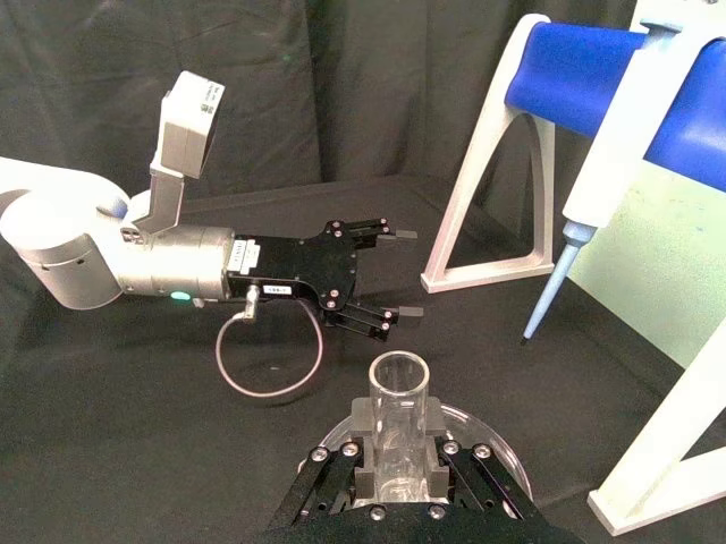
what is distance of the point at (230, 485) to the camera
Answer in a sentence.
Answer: The range from the camera to the point at (230, 485) is 313 mm.
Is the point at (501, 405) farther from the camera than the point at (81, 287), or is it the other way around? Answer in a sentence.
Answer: Of the point at (501, 405) and the point at (81, 287), the one sitting further away is the point at (501, 405).
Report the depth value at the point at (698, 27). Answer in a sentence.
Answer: The camera sees the point at (698, 27) at a depth of 236 mm.
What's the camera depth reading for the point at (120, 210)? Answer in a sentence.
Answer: The z-distance from the camera to the point at (120, 210) is 353 mm.
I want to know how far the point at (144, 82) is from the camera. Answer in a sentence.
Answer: In camera coordinates, the point at (144, 82) has a depth of 626 mm.
